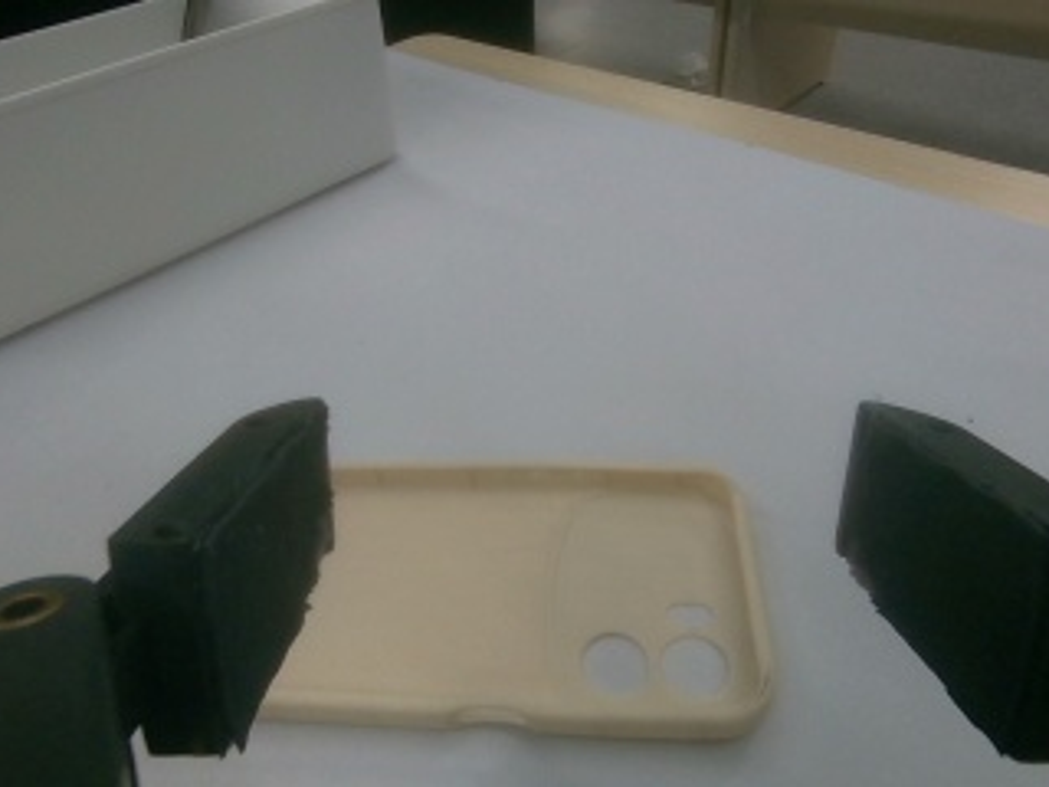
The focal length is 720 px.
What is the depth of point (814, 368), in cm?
26.1
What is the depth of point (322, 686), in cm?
19.1
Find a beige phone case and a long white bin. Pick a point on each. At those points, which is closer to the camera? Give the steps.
Beige phone case: pixel (539, 598), depth ≈ 20.3 cm
Long white bin: pixel (1, 208), depth ≈ 29.3 cm
Comparison: 20.3 < 29.3
Answer: beige phone case
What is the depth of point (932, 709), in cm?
17.0
